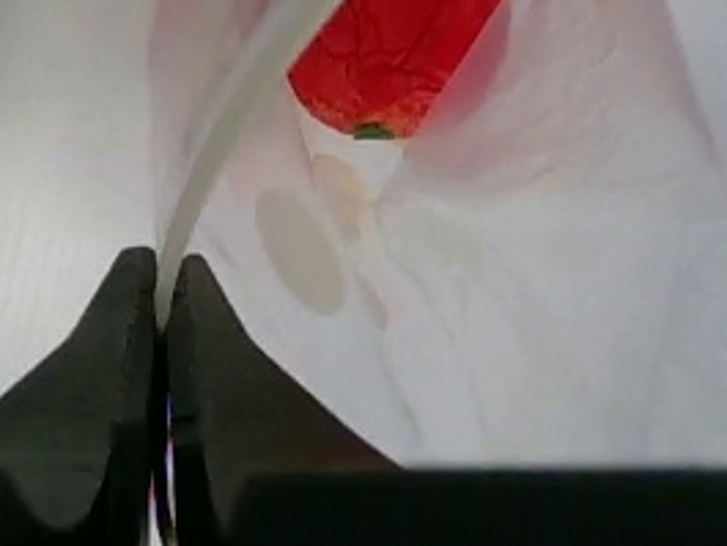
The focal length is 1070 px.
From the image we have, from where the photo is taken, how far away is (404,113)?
0.898 ft

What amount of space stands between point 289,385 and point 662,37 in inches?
12.84

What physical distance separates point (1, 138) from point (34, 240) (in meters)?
0.033

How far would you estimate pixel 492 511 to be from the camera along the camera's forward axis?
0.115 feet

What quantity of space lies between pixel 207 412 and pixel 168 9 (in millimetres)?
223

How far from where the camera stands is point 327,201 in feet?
1.073

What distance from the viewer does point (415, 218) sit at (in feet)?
1.156

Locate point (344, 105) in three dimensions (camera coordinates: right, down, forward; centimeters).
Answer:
(-0.5, -4.2, 27.1)

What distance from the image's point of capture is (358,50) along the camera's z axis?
0.865ft

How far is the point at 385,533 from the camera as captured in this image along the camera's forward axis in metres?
0.034

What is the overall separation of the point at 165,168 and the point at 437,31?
95 millimetres

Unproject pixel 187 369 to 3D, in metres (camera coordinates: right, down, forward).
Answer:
(-0.016, 0.009, 0.099)

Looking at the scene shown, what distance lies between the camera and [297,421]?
90 millimetres

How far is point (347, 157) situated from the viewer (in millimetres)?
327

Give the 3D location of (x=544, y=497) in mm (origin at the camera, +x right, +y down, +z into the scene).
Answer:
(5, 7, 36)

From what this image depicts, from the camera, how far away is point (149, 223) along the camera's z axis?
0.317 metres
